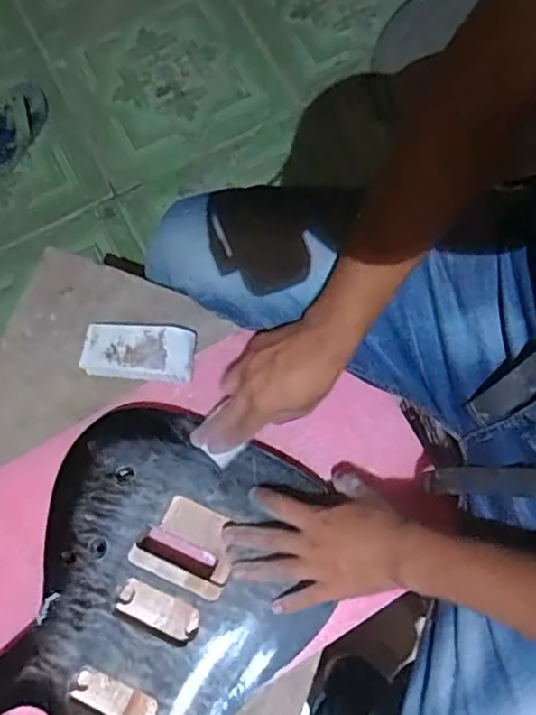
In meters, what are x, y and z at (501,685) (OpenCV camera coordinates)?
(0.181, 0.255, 0.447)

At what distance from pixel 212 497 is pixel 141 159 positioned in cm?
85.7

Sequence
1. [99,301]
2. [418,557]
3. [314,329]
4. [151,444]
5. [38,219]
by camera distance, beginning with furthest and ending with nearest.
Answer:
[38,219] → [99,301] → [151,444] → [314,329] → [418,557]

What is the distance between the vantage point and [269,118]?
1.25 metres

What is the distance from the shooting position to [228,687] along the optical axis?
54.1 cm

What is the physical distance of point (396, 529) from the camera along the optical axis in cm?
49.4

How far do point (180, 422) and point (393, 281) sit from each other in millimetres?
259

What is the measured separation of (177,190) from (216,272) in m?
0.66

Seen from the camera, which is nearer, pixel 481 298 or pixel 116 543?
pixel 481 298

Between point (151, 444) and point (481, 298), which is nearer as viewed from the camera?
point (481, 298)

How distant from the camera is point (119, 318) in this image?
0.72 meters

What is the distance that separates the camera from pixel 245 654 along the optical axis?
55.2 cm

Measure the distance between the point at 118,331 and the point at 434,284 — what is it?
1.092 feet

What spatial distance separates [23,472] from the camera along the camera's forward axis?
2.155ft

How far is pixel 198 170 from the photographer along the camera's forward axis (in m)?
1.23

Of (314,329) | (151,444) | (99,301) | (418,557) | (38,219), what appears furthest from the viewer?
(38,219)

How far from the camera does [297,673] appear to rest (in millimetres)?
584

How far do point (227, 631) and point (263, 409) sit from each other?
213mm

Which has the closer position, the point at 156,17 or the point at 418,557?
the point at 418,557

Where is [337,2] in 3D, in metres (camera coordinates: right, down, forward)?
(0.144, -0.708, 1.318)

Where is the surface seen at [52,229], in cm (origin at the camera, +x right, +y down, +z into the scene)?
(-40.0, -23.3, 120.6)

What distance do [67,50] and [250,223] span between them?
95.1cm

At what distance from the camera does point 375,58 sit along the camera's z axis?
1278 mm
